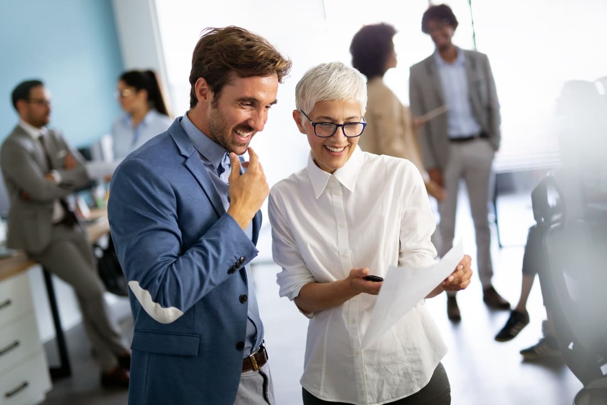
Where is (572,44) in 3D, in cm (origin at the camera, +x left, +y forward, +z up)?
(-175, 408, 103)

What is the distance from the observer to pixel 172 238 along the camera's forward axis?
4.16 feet

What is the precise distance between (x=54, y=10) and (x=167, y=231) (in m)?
4.41

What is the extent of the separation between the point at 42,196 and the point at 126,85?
89cm

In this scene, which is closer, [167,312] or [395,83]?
[167,312]

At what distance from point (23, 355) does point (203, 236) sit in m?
2.82

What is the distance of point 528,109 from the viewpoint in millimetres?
4484

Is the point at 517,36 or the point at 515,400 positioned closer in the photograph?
the point at 515,400

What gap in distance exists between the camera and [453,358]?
345 cm

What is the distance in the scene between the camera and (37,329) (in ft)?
12.1

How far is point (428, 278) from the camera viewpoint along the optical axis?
125cm

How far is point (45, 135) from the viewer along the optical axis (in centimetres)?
390

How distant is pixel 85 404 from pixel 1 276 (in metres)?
0.87

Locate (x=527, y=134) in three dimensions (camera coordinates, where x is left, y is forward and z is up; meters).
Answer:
(-1.62, 4.53, 0.49)

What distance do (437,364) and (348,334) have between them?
0.77 ft

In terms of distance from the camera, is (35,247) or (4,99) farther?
(4,99)

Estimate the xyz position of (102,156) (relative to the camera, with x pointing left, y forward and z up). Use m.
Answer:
(1.65, 5.16, 0.38)

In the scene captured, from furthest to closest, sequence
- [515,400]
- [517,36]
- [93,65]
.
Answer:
[93,65] → [517,36] → [515,400]

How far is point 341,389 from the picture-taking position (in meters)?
1.52

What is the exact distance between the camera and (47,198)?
3.63 m

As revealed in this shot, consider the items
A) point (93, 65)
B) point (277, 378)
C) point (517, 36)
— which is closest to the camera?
point (277, 378)

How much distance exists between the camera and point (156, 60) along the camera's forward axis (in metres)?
5.67

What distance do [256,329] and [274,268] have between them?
13.4 feet
